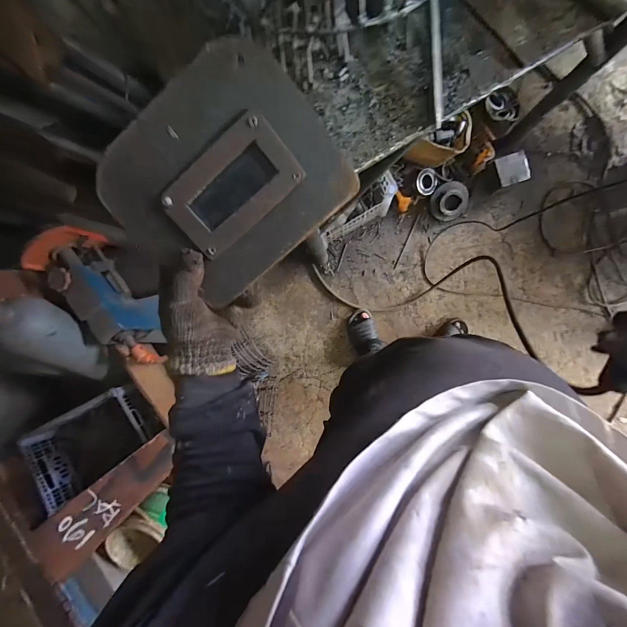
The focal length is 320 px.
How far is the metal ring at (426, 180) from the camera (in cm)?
114.4
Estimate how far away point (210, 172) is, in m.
0.313
